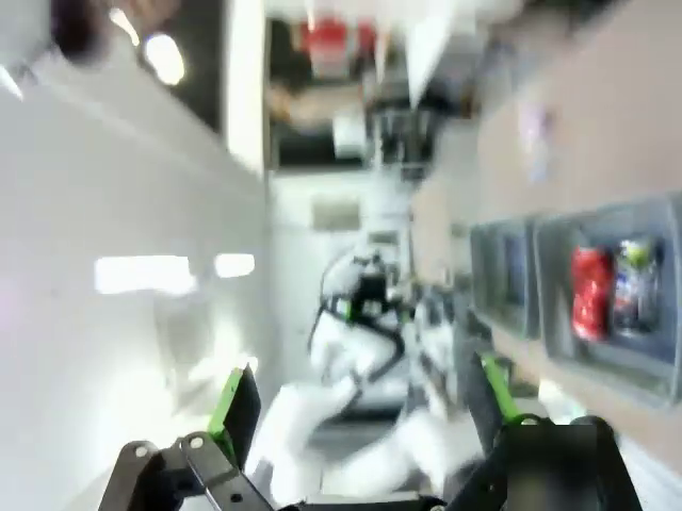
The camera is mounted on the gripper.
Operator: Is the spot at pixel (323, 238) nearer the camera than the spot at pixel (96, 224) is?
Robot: No
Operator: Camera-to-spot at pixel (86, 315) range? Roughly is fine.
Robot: 6 ft
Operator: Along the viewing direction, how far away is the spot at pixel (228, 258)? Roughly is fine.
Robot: 13 ft
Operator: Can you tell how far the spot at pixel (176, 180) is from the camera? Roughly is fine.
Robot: 9 ft
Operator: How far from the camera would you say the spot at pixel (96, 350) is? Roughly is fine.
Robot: 6 ft
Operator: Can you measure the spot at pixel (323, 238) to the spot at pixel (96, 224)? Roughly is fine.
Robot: 13 ft
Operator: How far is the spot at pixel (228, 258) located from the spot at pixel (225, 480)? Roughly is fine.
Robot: 13 ft
